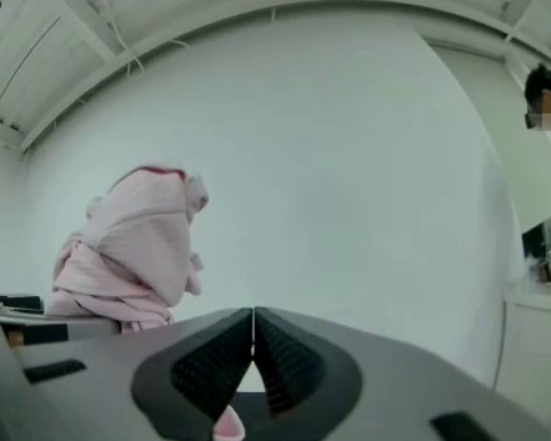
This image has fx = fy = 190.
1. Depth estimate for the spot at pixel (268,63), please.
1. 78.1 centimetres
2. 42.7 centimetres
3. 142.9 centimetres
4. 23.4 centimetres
1. 78.1 centimetres
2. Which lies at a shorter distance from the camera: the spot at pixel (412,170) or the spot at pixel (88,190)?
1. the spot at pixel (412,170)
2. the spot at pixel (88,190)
1. the spot at pixel (412,170)
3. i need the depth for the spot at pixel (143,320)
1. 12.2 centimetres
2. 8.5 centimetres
1. 12.2 centimetres
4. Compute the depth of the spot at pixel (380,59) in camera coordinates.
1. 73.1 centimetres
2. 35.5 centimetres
1. 73.1 centimetres
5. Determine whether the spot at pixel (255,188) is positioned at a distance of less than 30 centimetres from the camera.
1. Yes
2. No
2. No
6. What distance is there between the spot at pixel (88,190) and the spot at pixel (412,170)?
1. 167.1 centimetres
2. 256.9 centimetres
1. 167.1 centimetres
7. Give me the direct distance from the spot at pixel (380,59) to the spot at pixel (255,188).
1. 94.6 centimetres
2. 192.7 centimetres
1. 94.6 centimetres
